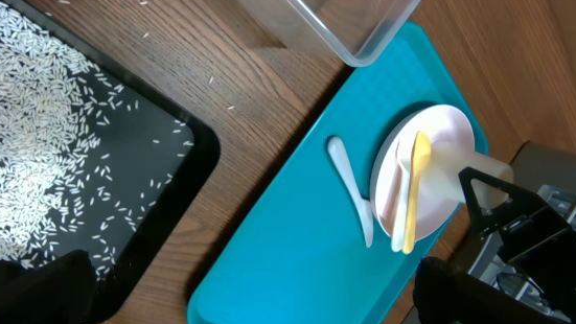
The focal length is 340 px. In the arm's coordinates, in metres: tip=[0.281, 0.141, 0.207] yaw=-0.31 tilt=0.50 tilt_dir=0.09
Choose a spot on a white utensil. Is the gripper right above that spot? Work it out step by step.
White utensil: at (336, 146)
Where the gripper would land: (137, 125)
Error right in the image ≈ 0.201 m
Error up in the image ≈ -0.038 m
Image right, in the arm's axes = (cos(yaw), sin(yaw)) = (cos(-0.31), sin(-0.31)) = (0.952, -0.305)
Image up, in the arm's axes = (-sin(yaw), cos(yaw)) = (0.305, 0.952)
Move = error right * image right + error up * image up = 0.201 * (0.952, -0.305) + (-0.038) * (0.305, 0.952) = (0.180, -0.097) m
New position = tip + move = (0.281, 0.141) + (0.180, -0.097) = (0.461, 0.044) m
Length of the move = sqrt(0.180^2 + (-0.097)^2) = 0.204 m
Lined up (within 0.02 m)? 0.204 >= 0.02, so no
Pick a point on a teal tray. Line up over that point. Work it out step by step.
Teal tray: at (297, 281)
Where the gripper would land: (137, 125)
Error right in the image ≈ 0.168 m
Error up in the image ≈ -0.207 m
Image right, in the arm's axes = (cos(yaw), sin(yaw)) = (cos(-0.31), sin(-0.31)) = (0.952, -0.305)
Image up, in the arm's axes = (-sin(yaw), cos(yaw)) = (0.305, 0.952)
Move = error right * image right + error up * image up = 0.168 * (0.952, -0.305) + (-0.207) * (0.305, 0.952) = (0.097, -0.248) m
New position = tip + move = (0.281, 0.141) + (0.097, -0.248) = (0.378, -0.107) m
Length of the move = sqrt(0.097^2 + (-0.248)^2) = 0.266 m
Lined up before the move (within 0.02 m)? 0.266 >= 0.02, so no
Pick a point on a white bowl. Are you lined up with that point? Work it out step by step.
White bowl: at (440, 120)
Where the gripper would land: (137, 125)
Error right in the image ≈ 0.367 m
Error up in the image ≈ -0.021 m
Image right, in the arm's axes = (cos(yaw), sin(yaw)) = (cos(-0.31), sin(-0.31)) = (0.952, -0.305)
Image up, in the arm's axes = (-sin(yaw), cos(yaw)) = (0.305, 0.952)
Move = error right * image right + error up * image up = 0.367 * (0.952, -0.305) + (-0.021) * (0.305, 0.952) = (0.343, -0.132) m
New position = tip + move = (0.281, 0.141) + (0.343, -0.132) = (0.624, 0.009) m
Length of the move = sqrt(0.343^2 + (-0.132)^2) = 0.368 m
Lined up (within 0.02 m)? 0.368 >= 0.02, so no
